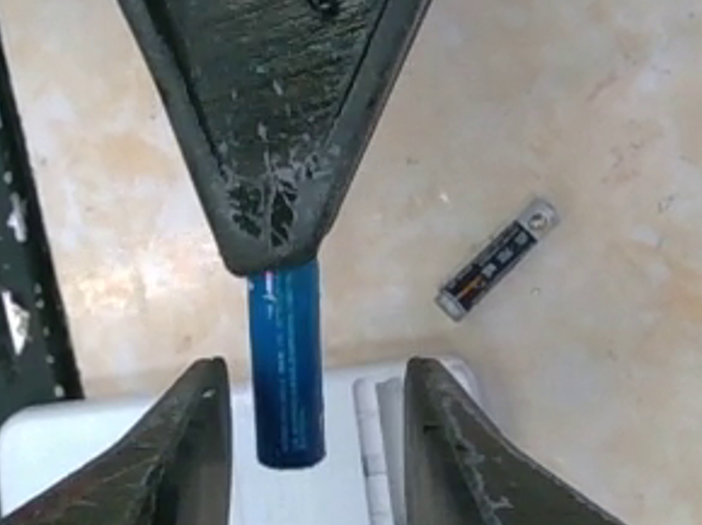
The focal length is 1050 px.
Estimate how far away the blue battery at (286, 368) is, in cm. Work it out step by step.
True span ≈ 2.9 cm
Edges: (282, 268), (291, 469)
Span in the image = √((291 - 282)² + (469 - 268)²) = 201 px
Depth = focal length · true span / span in the image = 1050 · 2.9 / 201 = 15.1 cm
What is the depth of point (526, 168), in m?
0.31
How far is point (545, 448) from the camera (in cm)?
30.2
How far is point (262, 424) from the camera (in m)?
0.15
